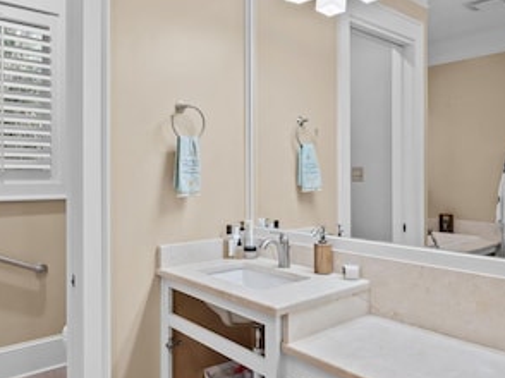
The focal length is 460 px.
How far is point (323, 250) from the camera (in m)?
1.898
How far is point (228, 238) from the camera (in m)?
2.215
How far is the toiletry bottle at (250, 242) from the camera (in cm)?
220.3
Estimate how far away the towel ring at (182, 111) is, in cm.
208.6
